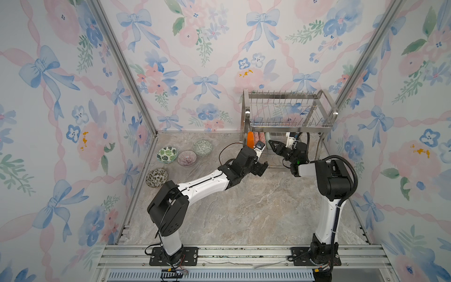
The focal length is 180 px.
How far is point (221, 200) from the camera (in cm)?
91.9
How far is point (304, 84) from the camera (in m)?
0.999
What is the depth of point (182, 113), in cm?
115.3
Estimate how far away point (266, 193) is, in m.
0.948
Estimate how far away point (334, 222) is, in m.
0.615
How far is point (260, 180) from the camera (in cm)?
99.5
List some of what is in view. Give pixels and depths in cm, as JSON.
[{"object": "green geometric pattern bowl", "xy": [201, 147], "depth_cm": 111.8}, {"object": "green leaf pattern bowl", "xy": [166, 154], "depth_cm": 108.4}, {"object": "purple glass bowl", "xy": [186, 158], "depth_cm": 106.6}]
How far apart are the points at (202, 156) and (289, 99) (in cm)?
68.7
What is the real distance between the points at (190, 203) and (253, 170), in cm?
35.8
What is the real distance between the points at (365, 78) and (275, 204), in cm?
78.4
